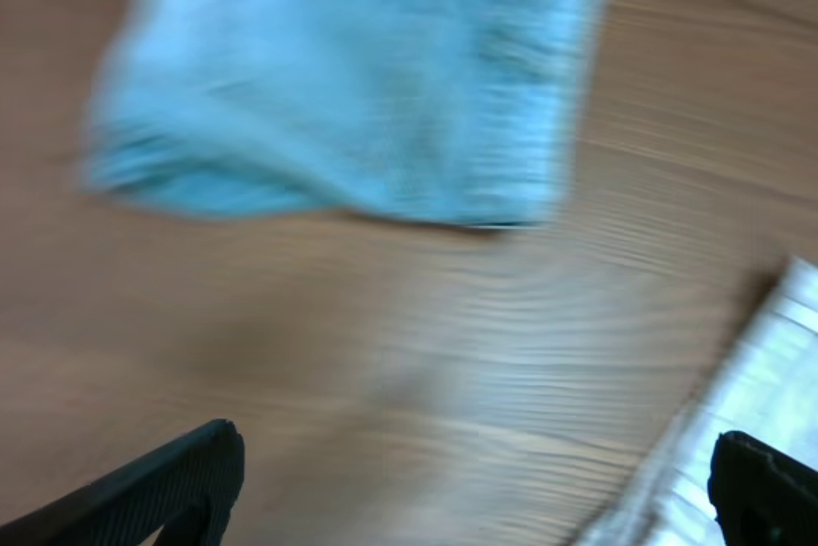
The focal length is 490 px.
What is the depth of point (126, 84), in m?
0.269
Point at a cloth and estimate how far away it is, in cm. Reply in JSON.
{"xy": [379, 106], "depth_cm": 30.6}
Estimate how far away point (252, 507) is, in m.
0.283
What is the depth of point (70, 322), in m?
0.285
